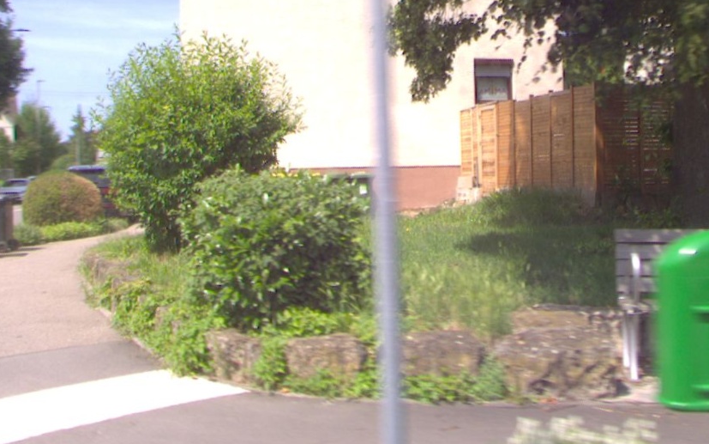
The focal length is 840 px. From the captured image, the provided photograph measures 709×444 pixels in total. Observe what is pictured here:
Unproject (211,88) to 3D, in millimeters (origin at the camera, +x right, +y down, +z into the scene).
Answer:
(-1803, -1636, 10697)

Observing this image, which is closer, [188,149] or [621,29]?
[621,29]

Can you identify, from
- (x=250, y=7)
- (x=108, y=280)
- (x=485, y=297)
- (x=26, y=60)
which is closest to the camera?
(x=485, y=297)

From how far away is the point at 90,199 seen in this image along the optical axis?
17862 mm

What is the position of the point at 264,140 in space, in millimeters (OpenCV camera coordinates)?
(-1129, -999, 10712)

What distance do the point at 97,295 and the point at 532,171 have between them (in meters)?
8.79

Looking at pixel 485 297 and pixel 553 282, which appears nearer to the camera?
pixel 485 297

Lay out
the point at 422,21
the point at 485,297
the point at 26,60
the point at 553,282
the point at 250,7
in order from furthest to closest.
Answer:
1. the point at 26,60
2. the point at 250,7
3. the point at 422,21
4. the point at 553,282
5. the point at 485,297

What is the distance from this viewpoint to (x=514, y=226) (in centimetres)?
1300

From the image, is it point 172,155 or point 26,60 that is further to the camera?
point 26,60

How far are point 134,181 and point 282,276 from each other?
16.2 ft

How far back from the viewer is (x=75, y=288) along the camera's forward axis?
10590mm

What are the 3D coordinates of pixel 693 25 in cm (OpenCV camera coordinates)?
(241, -133, 578)

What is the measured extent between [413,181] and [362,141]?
1489 millimetres

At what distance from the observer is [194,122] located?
33.5 feet

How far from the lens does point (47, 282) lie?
36.5ft

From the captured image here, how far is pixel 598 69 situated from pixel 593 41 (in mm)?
274

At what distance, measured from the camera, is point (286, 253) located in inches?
234

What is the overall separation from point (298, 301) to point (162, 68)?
18.8 feet

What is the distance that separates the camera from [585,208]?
13.3 metres

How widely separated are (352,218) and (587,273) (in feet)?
9.46

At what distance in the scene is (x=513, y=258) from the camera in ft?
28.9

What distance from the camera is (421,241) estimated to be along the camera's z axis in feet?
33.0
